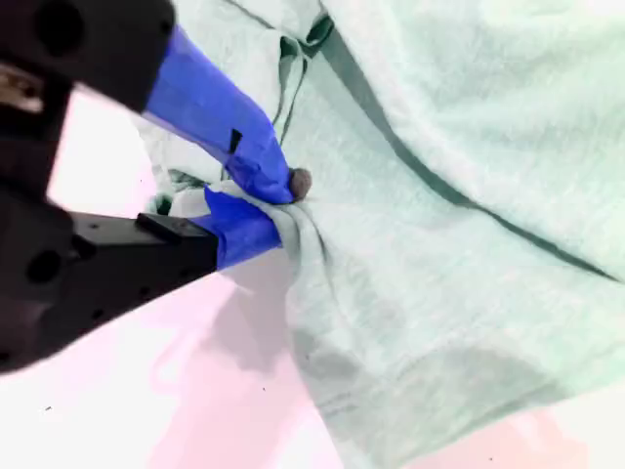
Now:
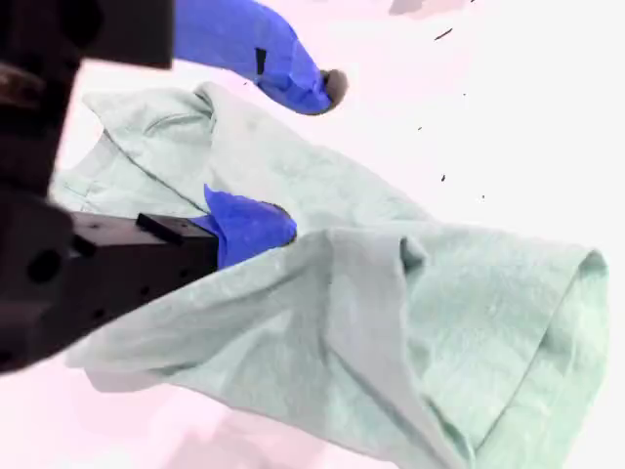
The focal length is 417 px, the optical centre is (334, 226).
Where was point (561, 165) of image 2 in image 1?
out of view
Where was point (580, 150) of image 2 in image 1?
out of view
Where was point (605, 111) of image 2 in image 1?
out of view
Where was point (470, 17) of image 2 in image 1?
out of view
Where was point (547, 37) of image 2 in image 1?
out of view
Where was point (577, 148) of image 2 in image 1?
out of view
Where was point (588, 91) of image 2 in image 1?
out of view
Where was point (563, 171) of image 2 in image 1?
out of view
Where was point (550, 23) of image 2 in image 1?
out of view
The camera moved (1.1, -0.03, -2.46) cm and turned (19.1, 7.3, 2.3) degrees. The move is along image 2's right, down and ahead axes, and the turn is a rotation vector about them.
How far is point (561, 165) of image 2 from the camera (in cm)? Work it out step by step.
In image 1: out of view, so can't triangulate
Depth by eye ≈ 17.6 cm
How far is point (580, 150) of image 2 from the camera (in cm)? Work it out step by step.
In image 1: out of view, so can't triangulate
Depth by eye ≈ 17.6 cm
